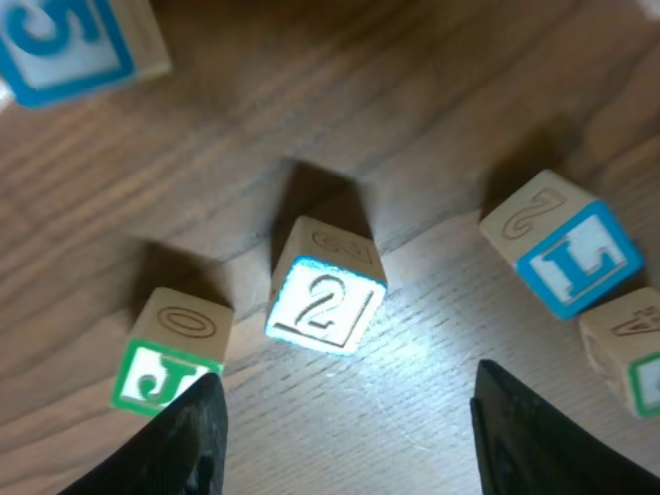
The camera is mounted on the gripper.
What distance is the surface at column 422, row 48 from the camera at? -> 0.133 m
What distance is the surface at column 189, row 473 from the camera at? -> 0.074 m
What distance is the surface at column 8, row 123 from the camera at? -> 0.136 m
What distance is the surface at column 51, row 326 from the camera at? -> 0.167 m
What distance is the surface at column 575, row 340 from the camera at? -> 0.183 m
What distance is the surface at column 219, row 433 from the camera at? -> 0.089 m
